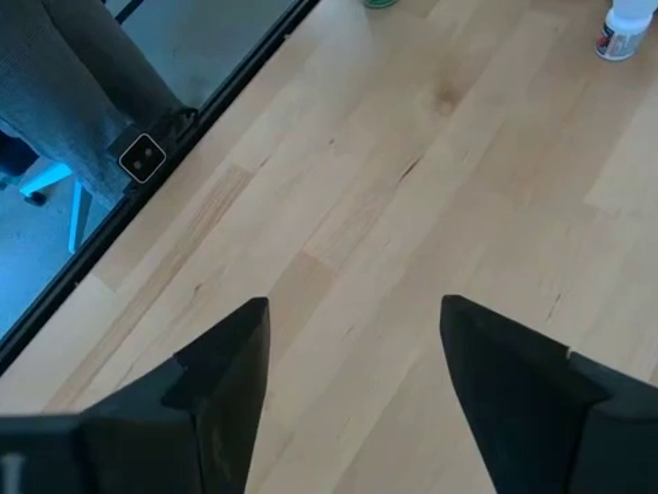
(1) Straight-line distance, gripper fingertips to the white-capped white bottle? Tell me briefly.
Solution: Something like 43.8 cm.
